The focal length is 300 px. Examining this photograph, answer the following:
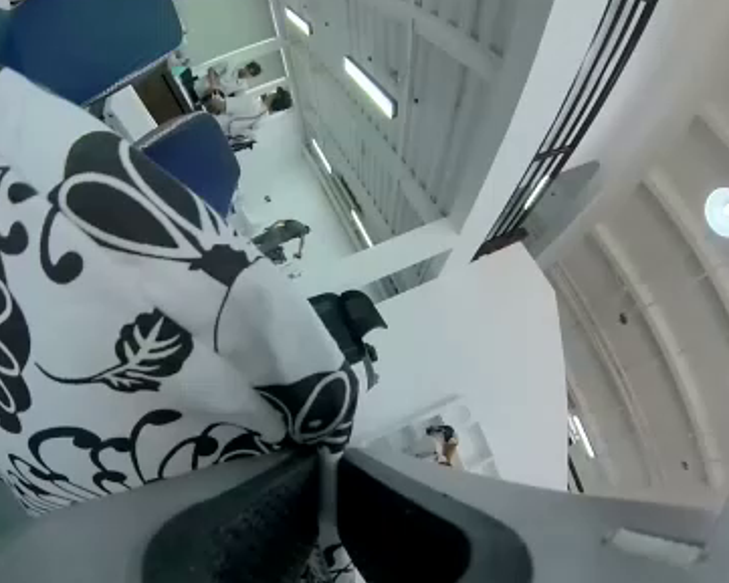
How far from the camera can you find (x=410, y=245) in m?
2.789

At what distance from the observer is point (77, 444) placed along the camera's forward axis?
0.218 ft

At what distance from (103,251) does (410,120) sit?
357.7cm

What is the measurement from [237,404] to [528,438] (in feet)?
12.003

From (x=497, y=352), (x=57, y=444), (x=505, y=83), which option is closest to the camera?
(x=57, y=444)

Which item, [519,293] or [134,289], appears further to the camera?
[519,293]

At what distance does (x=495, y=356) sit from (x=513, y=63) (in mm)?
2728

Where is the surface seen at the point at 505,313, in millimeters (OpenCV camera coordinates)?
(1640, 247, 3442)

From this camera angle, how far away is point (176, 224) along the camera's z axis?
0.080 m

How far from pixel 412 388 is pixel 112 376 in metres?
3.204

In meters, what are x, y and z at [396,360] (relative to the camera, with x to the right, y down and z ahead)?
(0.350, 0.724, 3.194)

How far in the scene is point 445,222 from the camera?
9.417 feet

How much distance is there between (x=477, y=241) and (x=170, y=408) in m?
3.298

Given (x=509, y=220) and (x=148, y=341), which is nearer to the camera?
(x=148, y=341)

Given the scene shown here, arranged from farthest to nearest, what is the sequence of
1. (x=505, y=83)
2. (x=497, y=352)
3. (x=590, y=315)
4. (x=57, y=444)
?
(x=590, y=315), (x=497, y=352), (x=505, y=83), (x=57, y=444)

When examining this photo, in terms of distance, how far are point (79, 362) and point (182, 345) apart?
34mm

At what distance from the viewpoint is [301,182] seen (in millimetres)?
5746

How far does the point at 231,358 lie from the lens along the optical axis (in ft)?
0.294

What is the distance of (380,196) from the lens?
15.808ft

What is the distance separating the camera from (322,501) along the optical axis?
96 millimetres

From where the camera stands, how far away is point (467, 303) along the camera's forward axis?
11.414 feet

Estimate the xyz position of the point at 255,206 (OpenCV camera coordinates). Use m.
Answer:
(-2.042, -1.641, 5.455)

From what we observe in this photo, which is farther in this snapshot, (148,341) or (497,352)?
(497,352)
